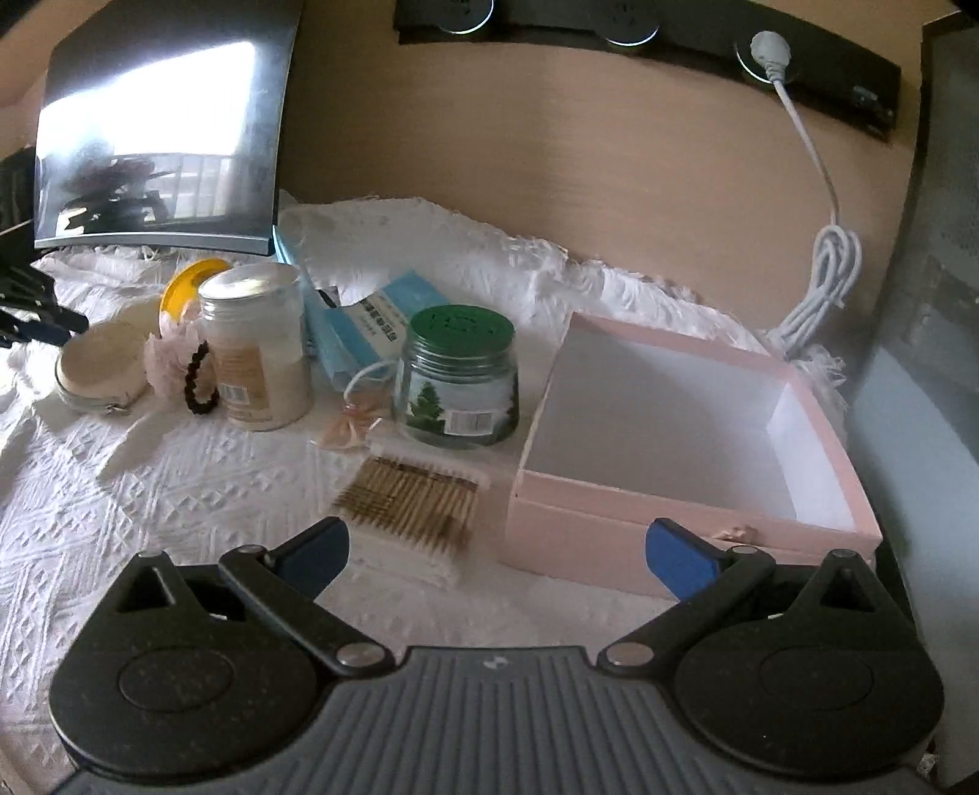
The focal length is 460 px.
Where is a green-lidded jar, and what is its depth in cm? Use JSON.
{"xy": [459, 380], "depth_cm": 25.7}
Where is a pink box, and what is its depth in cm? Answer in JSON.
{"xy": [612, 532], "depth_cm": 19.6}
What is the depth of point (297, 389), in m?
0.30
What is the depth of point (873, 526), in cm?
17.2
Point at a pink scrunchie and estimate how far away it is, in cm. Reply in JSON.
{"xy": [169, 358], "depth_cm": 28.1}
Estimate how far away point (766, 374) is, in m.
0.33
